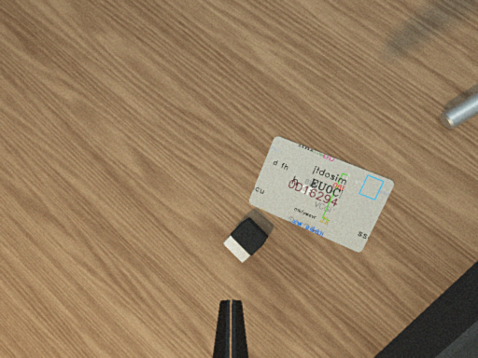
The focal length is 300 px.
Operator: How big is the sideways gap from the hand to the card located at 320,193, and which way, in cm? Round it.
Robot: 6cm to the right
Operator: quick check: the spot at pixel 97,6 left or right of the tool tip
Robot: Left
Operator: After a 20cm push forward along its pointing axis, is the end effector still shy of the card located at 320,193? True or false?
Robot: False
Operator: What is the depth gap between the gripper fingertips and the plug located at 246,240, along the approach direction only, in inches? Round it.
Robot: 4in
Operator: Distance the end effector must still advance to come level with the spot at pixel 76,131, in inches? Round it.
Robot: 7in
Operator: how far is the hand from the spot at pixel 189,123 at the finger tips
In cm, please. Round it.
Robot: 15cm
